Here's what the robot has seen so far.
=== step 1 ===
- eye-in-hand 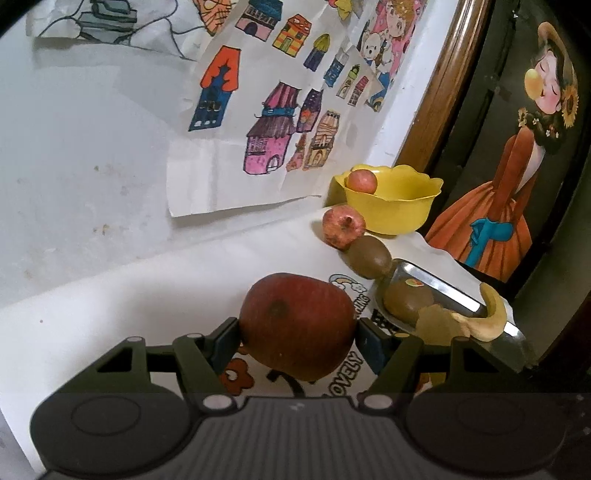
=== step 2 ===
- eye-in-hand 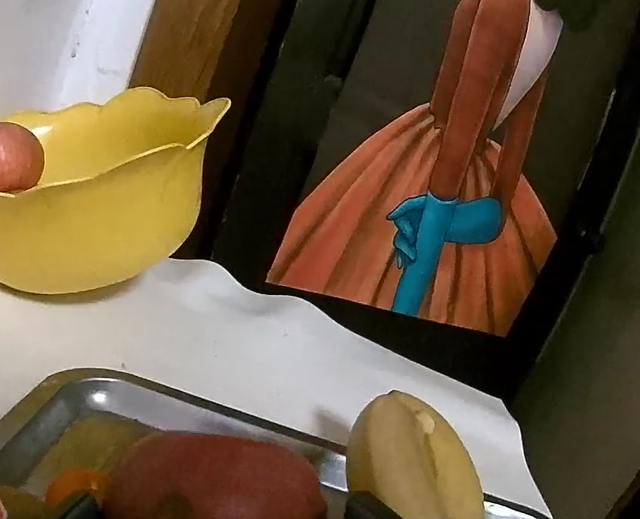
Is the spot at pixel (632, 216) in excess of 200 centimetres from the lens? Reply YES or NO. NO
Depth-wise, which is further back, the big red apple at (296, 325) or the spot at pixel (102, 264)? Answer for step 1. Of the big red apple at (296, 325) and the spot at pixel (102, 264), the one with the larger depth is the spot at pixel (102, 264).
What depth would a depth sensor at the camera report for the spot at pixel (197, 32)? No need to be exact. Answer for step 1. From the look of it, the spot at pixel (197, 32) is 14 centimetres from the camera.
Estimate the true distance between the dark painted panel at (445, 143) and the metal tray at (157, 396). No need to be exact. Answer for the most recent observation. The Euclidean distance from the dark painted panel at (445, 143) to the metal tray at (157, 396) measures 72 centimetres.
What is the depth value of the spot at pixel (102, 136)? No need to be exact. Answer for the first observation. The camera sees the spot at pixel (102, 136) at a depth of 13 centimetres.
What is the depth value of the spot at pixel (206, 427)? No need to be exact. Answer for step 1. The spot at pixel (206, 427) lies at roughly 5 centimetres from the camera.
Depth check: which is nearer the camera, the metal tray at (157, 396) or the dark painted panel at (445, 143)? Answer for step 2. Between the metal tray at (157, 396) and the dark painted panel at (445, 143), the one closer to the camera is the metal tray.
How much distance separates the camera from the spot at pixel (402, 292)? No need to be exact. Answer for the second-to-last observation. The distance from the camera to the spot at pixel (402, 292) is 28 centimetres.
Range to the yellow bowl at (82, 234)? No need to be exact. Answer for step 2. The distance between the camera and the yellow bowl at (82, 234) comes out to 30 centimetres.
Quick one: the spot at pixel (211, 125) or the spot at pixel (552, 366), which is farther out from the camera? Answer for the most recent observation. Checking the spot at pixel (552, 366) against the spot at pixel (211, 125), the farther from the camera turns out to be the spot at pixel (552, 366).
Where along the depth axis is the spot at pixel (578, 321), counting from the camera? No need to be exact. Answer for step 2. From the lens, the spot at pixel (578, 321) is about 142 centimetres away.
